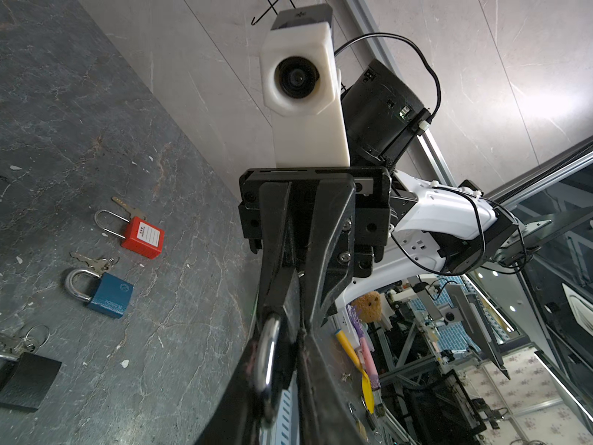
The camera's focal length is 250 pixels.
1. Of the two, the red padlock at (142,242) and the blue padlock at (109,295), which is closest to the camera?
Looks like the blue padlock.
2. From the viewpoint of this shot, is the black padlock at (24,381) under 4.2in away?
No
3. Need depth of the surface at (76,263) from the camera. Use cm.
Approximately 25cm.
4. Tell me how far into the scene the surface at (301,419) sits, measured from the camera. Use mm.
Roughly 63mm.
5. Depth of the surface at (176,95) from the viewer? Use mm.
Roughly 616mm from the viewpoint.
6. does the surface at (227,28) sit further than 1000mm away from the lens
No
